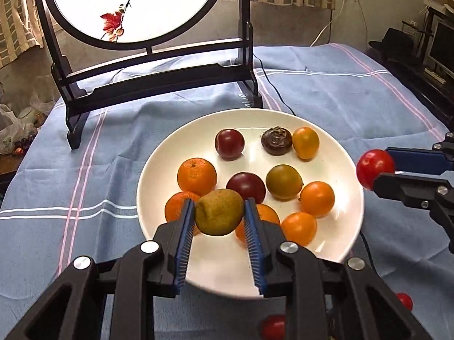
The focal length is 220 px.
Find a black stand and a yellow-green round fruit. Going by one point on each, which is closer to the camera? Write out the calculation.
Black stand: at (80, 102), depth ≈ 36.5 cm
Yellow-green round fruit: at (283, 179), depth ≈ 22.9 cm
Depths: 22.9 < 36.5
Closer to the camera: yellow-green round fruit
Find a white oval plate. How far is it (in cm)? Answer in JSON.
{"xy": [218, 268], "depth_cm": 19.1}
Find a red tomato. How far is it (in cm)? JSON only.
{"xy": [376, 161], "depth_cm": 12.0}
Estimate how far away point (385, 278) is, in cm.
16.1
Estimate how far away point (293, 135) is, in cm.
27.6
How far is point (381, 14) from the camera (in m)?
0.883
